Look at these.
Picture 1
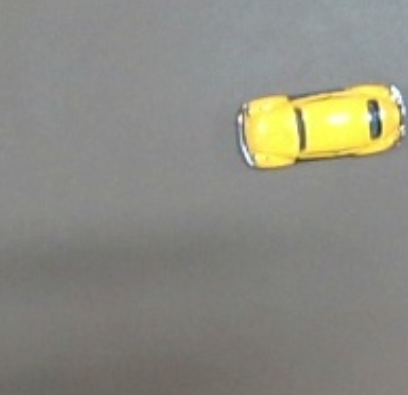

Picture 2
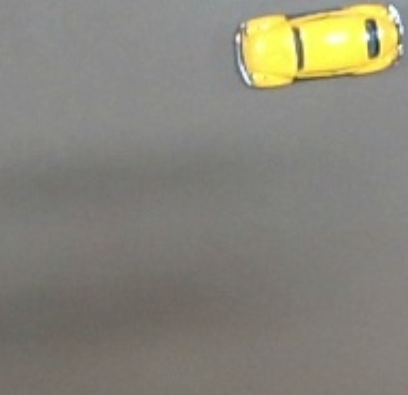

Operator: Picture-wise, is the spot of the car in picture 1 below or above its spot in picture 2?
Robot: below
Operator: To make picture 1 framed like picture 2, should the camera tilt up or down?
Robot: down
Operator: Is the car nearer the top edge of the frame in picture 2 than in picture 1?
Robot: yes
